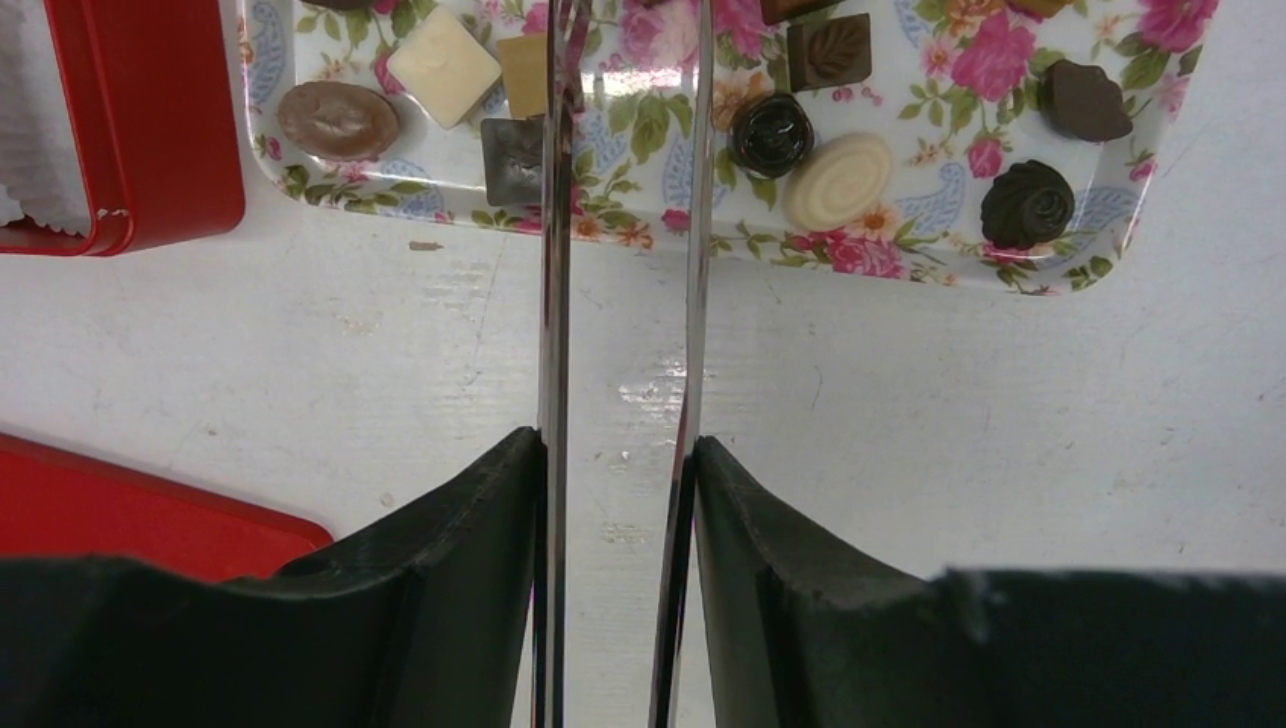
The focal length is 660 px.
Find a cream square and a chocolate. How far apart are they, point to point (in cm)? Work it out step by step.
Cream square: at (443, 67), depth ≈ 20.3 cm
Chocolate: at (337, 117), depth ≈ 20.7 cm
Gap across the image ≈ 3.8 cm
Depth gap = 20.7 - 20.3 = 0.4 cm
Total distance = sqrt(gap across the image^2 + depth gap^2) = sqrt(3.8^2 + 0.4^2) = 3.8 cm
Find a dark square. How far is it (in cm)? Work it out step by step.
Position in the image: (511, 135)
Opposite edges: (512, 119), (514, 204)
Span in the image = sqrt((514 - 512)^2 + (204 - 119)^2) = 85 px
Real span ≈ 2.6 cm
Distance = focal length * real span / span in the image = 660 * 2.6 / 85 = 20.2 cm
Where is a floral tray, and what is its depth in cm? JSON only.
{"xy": [944, 99], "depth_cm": 21.6}
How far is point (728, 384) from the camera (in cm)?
25.5
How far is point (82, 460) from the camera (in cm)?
27.4
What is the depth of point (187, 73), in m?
0.204
